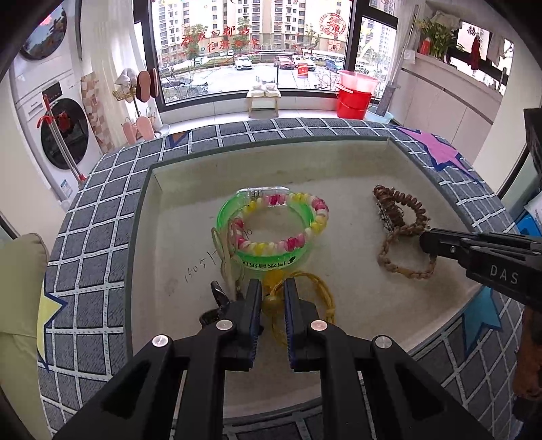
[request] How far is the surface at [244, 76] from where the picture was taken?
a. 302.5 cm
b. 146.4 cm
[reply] b
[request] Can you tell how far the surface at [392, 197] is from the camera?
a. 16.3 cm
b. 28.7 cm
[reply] a
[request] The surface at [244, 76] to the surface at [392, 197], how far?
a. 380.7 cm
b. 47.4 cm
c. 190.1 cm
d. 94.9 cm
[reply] c
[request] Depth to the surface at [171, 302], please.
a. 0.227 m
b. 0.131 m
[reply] b
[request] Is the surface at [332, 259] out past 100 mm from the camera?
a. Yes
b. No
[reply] a
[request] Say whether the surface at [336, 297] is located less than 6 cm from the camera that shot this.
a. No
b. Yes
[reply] a
